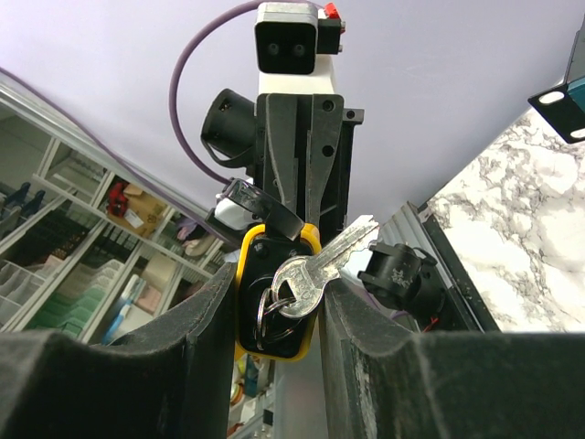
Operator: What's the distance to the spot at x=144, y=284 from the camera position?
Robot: 236.6 cm
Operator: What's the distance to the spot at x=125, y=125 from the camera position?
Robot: 70.4 cm
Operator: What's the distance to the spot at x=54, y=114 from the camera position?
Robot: 68.0 cm
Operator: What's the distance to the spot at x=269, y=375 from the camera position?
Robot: 91.9 cm
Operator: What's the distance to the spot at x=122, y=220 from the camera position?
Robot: 225.8 cm
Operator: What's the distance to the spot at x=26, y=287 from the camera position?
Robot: 188.7 cm
